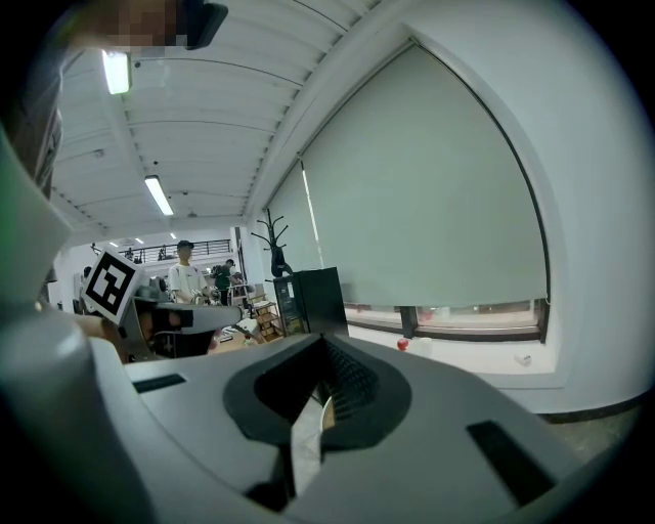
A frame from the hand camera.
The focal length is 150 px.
(1) distance camera pixel [347, 174]
Solution: 1.28 meters
(2) Tell me the distance from the viewpoint to pixel [400, 275].
Solution: 1.02 meters
(3) What's the depth of pixel [450, 140] in this frame?
Solution: 0.61 meters
(4) Check which of pixel [335, 170] and pixel [222, 175] is farther from the camera.
Solution: pixel [222, 175]
(5) Range to pixel [230, 139]?
Solution: 1.59 meters
(6) Pixel [298, 222] — depth?
Solution: 2.07 meters
(7) What's the 3D distance pixel [230, 139] to pixel [335, 170]?
Solution: 1.59 meters
